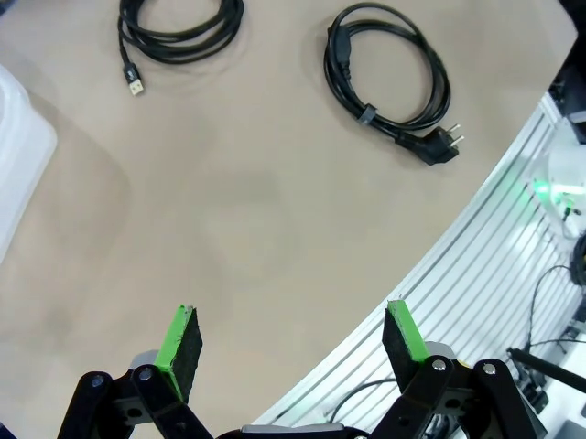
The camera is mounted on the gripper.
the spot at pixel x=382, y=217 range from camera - 33.9 cm
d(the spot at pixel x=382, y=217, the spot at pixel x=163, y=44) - 29.1 cm
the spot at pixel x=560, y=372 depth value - 37.5 cm
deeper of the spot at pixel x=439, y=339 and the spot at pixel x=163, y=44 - the spot at pixel x=439, y=339
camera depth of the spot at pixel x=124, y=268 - 29.7 cm
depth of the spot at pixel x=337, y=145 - 32.7 cm
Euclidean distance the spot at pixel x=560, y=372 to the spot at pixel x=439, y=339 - 24.0 cm
